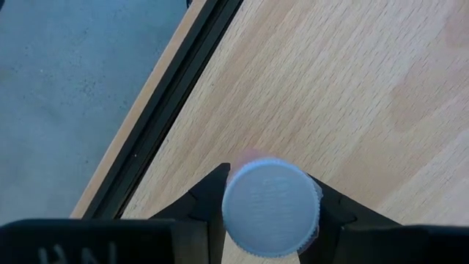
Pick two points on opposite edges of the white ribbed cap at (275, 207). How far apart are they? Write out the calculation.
Real size ≈ 2.5 cm
Endpoints: (223, 202), (319, 212)
Size in the image = √((319 − 223)² + (212 − 202)²) = 97 px
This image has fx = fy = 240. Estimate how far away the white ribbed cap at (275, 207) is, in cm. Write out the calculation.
Depth = focal length × real size / size in the image = 240 × 2.5 / 97 = 6.2 cm
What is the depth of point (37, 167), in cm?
108.9
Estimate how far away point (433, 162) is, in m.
0.126
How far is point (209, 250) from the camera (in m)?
0.063
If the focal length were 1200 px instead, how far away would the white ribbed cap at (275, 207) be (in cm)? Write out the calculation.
Depth = focal length × real size / size in the image = 1200 × 2.5 / 97 = 30.9 cm
